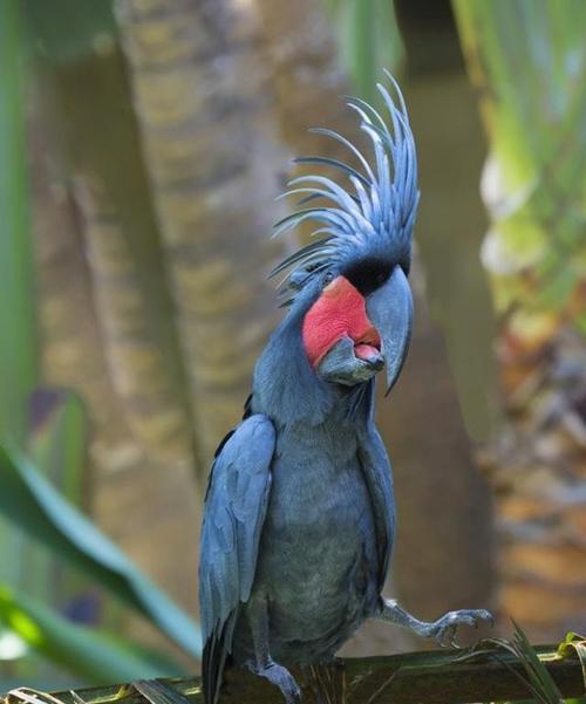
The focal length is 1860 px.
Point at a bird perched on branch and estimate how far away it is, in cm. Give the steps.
Location: (317, 431)
Edges: (288, 703), (392, 80)
Apparent span = sqrt((392 - 288)**2 + (703 - 80)**2) = 632 px
True span ~ 46.0 cm
Depth = focal length * true span / apparent span = 1860 * 46.0 / 632 = 135.4 cm
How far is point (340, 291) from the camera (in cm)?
127.7
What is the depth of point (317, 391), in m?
1.34
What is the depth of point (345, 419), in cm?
135.8
